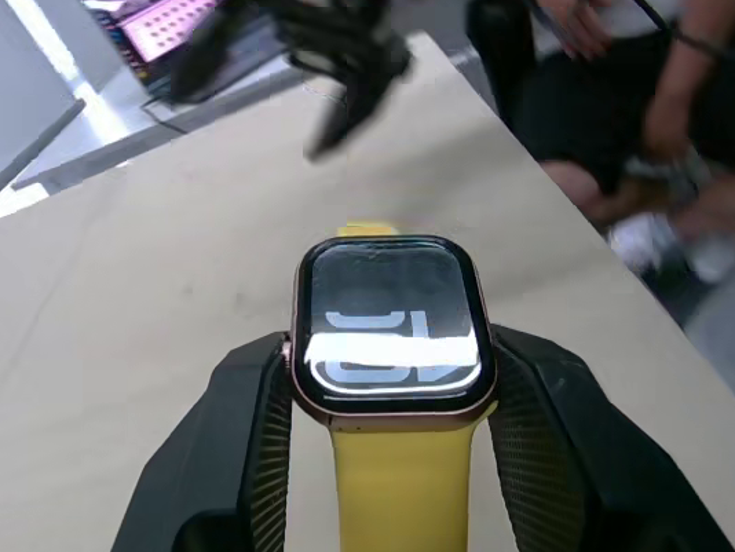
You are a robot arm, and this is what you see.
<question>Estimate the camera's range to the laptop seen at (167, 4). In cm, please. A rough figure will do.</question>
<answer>122 cm</answer>
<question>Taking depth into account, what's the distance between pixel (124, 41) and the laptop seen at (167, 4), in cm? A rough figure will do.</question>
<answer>13 cm</answer>
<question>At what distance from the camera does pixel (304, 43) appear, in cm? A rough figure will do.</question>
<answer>25 cm</answer>
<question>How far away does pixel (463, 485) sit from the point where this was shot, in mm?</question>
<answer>84 mm</answer>
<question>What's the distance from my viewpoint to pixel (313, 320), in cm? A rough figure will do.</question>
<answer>9 cm</answer>
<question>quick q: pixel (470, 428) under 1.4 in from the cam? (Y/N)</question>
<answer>N</answer>
